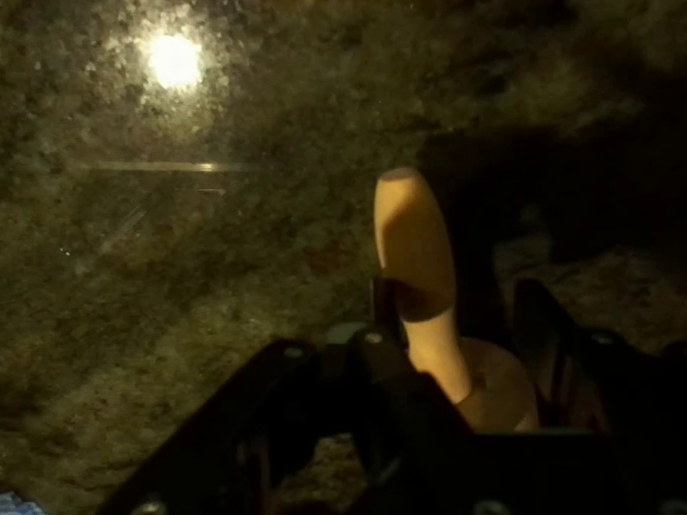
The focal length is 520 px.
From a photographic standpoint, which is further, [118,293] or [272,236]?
[118,293]

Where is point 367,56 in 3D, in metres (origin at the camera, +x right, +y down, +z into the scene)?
(0.008, -0.066, 0.173)

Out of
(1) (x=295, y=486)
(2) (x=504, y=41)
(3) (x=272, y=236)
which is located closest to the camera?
(2) (x=504, y=41)

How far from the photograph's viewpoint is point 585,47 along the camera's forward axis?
0.541ft

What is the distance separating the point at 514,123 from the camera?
17.8cm

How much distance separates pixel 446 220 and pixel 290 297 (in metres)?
0.07

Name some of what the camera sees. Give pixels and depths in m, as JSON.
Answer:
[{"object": "handle", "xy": [415, 235], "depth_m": 0.157}]

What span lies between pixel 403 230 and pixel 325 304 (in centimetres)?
7.6

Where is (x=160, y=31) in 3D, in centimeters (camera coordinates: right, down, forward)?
(-6.1, -7.5, 17.6)

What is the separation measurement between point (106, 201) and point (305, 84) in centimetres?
9.3

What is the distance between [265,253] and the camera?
21.4 cm

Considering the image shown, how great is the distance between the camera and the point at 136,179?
204 millimetres

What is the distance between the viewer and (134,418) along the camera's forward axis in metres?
0.27

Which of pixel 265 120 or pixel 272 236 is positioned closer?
pixel 265 120

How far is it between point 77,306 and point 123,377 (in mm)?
42

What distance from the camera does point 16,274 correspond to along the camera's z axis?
232 millimetres

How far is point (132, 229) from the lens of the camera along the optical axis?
215mm

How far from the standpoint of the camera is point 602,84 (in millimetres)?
169
